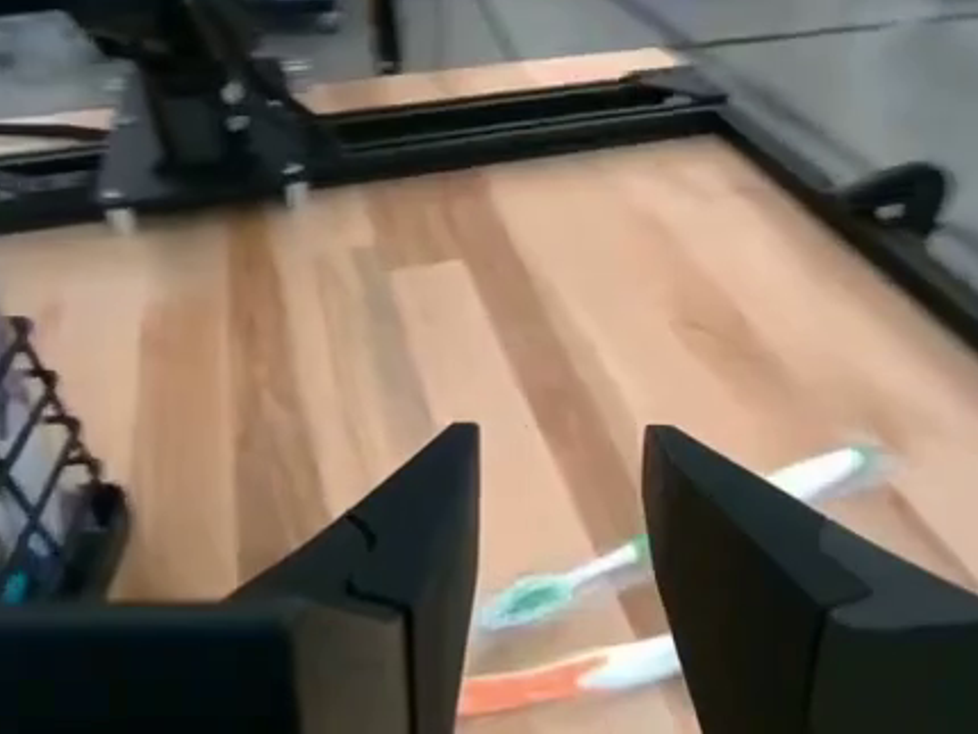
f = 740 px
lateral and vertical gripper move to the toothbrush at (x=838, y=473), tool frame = Right by 13.4 cm, down by 10.9 cm.
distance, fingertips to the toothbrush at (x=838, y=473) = 24.2 cm.
